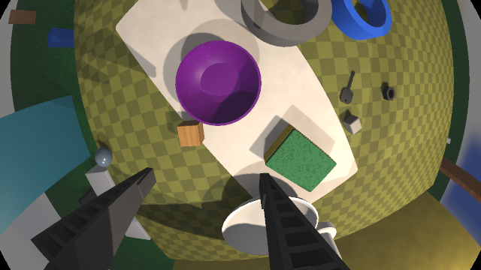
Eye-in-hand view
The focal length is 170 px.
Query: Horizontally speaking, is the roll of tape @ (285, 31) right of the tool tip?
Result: yep
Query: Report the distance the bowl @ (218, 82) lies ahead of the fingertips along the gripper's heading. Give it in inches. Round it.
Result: 6 in
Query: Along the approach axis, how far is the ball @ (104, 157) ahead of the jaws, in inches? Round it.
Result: 5 in
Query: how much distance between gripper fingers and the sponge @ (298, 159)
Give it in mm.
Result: 167 mm
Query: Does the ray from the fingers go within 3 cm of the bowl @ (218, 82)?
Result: nope
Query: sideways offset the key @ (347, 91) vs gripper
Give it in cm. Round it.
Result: right 20 cm
